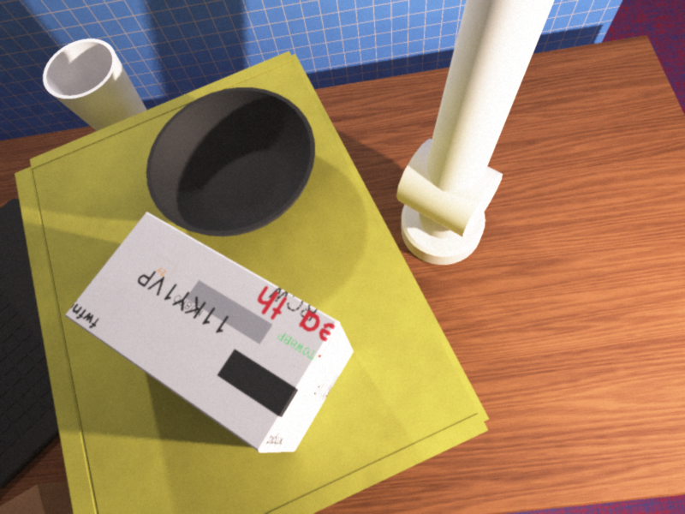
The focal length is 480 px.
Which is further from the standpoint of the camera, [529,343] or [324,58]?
[324,58]

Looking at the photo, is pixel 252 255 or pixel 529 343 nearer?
pixel 252 255

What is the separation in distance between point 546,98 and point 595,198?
6.33 inches

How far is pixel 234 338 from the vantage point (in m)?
0.222

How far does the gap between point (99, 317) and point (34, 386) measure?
433 millimetres

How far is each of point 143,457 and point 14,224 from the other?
0.530m

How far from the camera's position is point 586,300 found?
544mm

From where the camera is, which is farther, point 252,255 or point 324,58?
point 324,58

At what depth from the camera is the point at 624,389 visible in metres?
0.505

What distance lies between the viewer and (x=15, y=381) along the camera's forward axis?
0.570 metres

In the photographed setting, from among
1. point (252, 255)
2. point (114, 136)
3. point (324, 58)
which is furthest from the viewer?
point (324, 58)

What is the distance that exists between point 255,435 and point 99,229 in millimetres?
216

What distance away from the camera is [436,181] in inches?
18.26

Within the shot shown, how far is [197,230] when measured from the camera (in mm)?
294

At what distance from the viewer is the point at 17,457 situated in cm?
53.8

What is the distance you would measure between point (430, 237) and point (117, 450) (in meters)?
0.386

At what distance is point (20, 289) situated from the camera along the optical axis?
61.7cm

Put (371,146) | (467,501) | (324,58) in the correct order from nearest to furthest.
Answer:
(467,501) < (371,146) < (324,58)

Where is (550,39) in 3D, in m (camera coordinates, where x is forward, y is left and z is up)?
(0.796, -0.347, 0.363)

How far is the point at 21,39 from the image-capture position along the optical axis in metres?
0.689

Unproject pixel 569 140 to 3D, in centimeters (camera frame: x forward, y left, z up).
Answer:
(62.3, -29.7, 15.2)

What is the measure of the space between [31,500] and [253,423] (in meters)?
0.391

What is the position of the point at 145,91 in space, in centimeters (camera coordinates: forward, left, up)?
(80.6, 33.2, 28.0)
